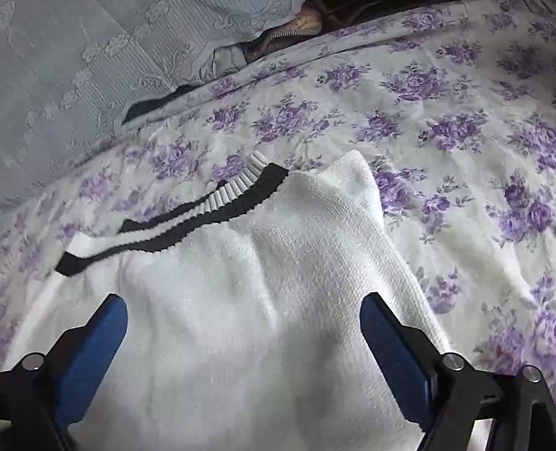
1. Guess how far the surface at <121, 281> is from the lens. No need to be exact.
It's roughly 8 in from the lens.
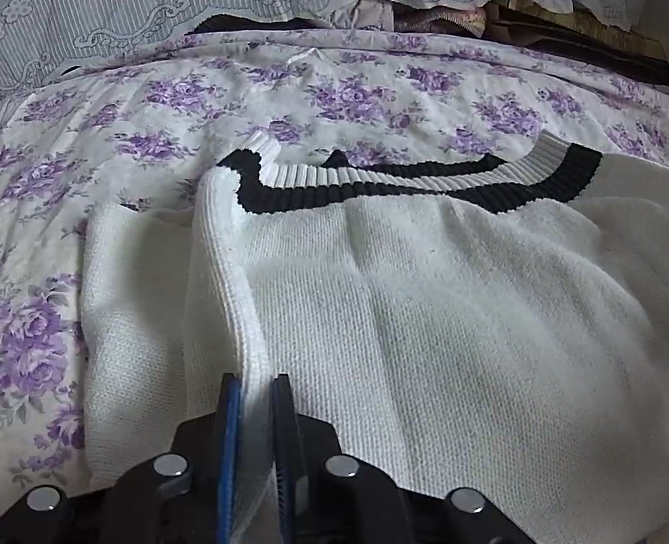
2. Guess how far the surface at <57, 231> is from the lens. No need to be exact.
It's roughly 7 in from the lens.
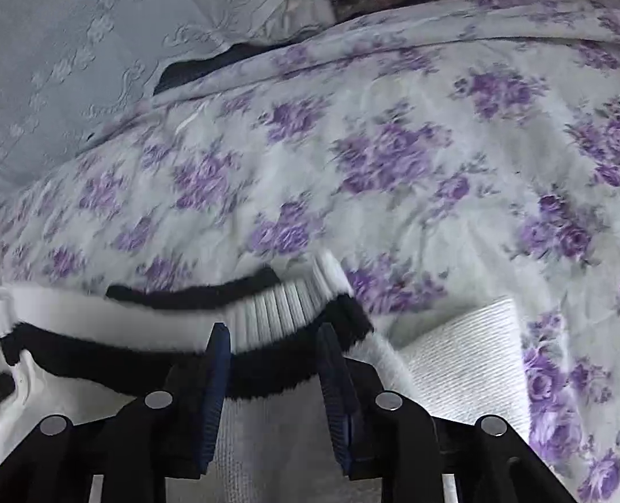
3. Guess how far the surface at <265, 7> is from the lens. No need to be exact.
It's roughly 14 in from the lens.
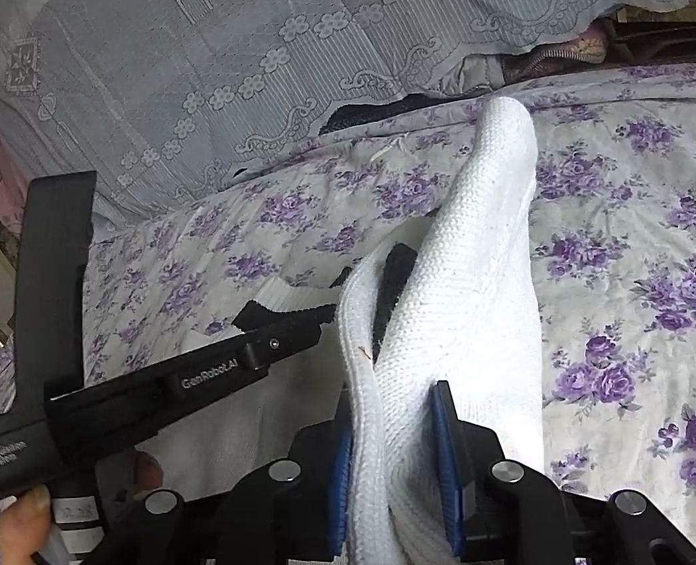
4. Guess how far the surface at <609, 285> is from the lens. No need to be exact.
It's roughly 8 in from the lens.
